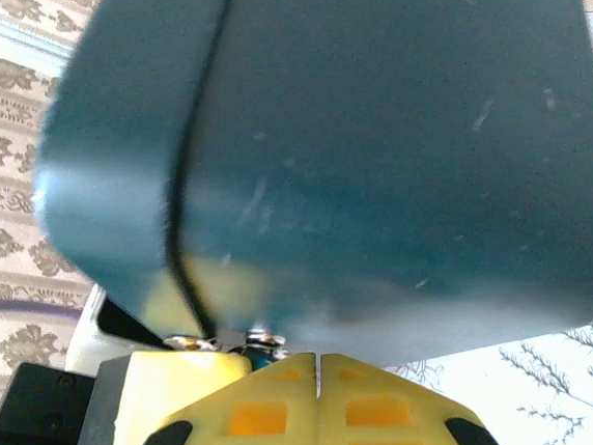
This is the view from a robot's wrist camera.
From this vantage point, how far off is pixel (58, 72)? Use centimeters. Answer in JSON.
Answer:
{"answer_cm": 70.2}
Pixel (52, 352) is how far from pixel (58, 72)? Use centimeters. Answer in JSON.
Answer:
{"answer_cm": 46.3}
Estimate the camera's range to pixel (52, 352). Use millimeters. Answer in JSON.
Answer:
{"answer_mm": 621}
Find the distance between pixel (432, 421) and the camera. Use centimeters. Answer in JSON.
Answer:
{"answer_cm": 6.2}
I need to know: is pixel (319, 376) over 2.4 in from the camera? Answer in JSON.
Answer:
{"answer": true}
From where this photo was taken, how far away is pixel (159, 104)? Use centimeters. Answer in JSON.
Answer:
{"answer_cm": 4.9}
